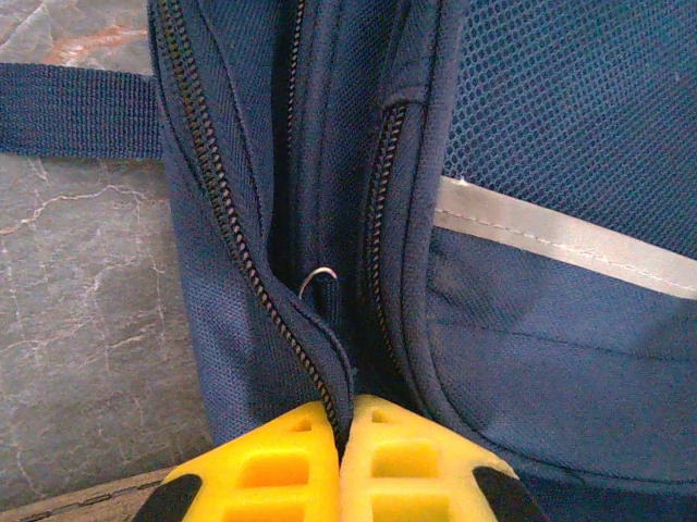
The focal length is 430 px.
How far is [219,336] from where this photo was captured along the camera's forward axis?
0.095 m

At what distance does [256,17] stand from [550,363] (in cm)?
10.0

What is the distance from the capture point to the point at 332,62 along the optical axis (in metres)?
0.086

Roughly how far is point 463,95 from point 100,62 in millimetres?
111

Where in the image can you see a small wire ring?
(318, 277)

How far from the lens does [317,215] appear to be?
0.093 m

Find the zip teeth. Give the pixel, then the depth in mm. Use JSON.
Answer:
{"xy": [223, 207], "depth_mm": 78}

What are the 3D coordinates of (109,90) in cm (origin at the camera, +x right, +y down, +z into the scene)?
(-6.6, -4.8, 12.0)

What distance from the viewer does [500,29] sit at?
3.23 inches

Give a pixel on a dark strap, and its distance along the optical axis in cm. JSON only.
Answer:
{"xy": [65, 109], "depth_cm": 11.8}

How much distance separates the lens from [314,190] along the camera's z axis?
0.091m

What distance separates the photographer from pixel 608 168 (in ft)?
0.326

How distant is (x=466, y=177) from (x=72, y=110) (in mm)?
108

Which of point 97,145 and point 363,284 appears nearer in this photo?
point 363,284

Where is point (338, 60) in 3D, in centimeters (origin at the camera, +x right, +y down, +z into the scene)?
(-0.1, -4.1, 8.6)

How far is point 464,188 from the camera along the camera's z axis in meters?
0.088

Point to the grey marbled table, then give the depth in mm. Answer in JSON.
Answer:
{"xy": [87, 315], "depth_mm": 123}

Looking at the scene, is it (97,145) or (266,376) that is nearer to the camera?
(266,376)

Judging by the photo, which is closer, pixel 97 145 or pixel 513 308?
pixel 513 308

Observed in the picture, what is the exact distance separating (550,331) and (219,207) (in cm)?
8.0

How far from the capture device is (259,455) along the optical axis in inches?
2.78
